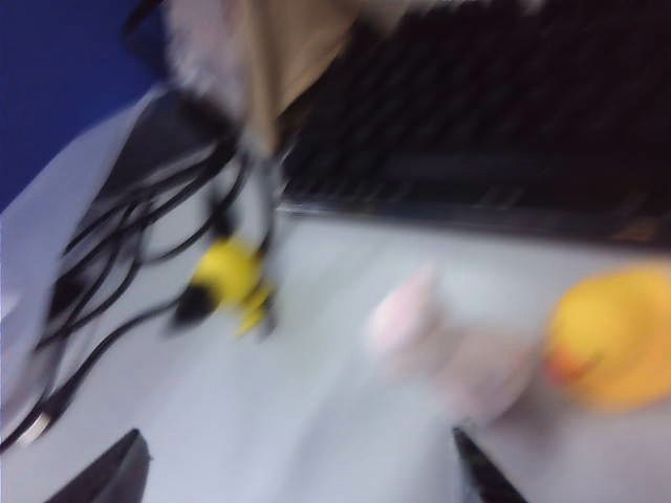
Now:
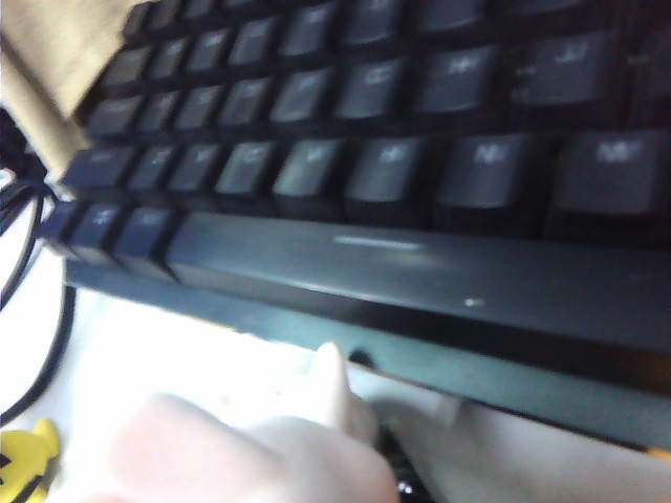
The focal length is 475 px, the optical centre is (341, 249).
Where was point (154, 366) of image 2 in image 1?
[337, 248]
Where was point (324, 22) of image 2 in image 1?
[465, 74]
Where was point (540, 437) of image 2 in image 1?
[560, 256]
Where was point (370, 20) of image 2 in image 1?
[491, 75]
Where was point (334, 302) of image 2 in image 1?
[475, 184]
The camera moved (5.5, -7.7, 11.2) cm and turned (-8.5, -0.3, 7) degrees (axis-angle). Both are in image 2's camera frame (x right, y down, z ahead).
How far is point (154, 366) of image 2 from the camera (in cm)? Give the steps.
Same point in image 1: (337, 248)
Lens distortion: small
With the camera's turn undone = (337, 248) rotated by (8.5, 0.3, -7) degrees = (335, 178)
Shift in y = 178 - 366 = -188 px
Pixels from centre = 178 - 249 = -71 px
Depth = (focal length · move down - pixels from centre · move ahead) / shift = (475 · (-7.7) - (-71) · 11.2) / (-188) = (-3657.5 - (-795.2)) / (-188) = -2862.3 / (-188) = 15.2 cm
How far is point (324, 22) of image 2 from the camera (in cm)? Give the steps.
Same point in image 1: (465, 74)
Lens distortion: small
With the camera's turn undone = (465, 74) rotated by (8.5, 0.3, -7) degrees = (448, -27)
Shift in x = 448 - 324 = 124 px
Pixels from centre = 448 - 341 = 107 px
Depth = (focal length · move right - pixels from centre · move ahead) / shift = (475 · 5.5 - 107 · 11.2) / 124 = (2612.5 - 1198.4) / 124 = 1414.1 / 124 = 11.4 cm
